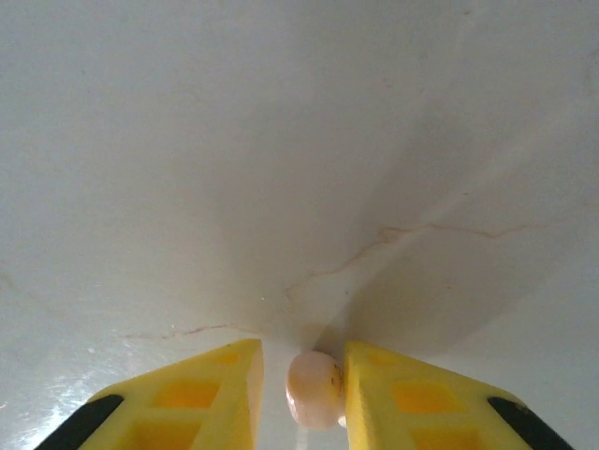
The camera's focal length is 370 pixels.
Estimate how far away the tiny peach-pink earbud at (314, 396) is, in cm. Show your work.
Physical size ≈ 2.0 cm
Endpoints: (312, 350), (317, 429)
Size in the image = √((317 - 312)² + (429 - 350)²) = 79 px
Distance from the camera = focal length × physical size / size in the image = 370 × 2.0 / 79 = 9.4 cm
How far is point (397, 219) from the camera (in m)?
0.076
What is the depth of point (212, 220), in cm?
8.3
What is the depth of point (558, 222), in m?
0.071
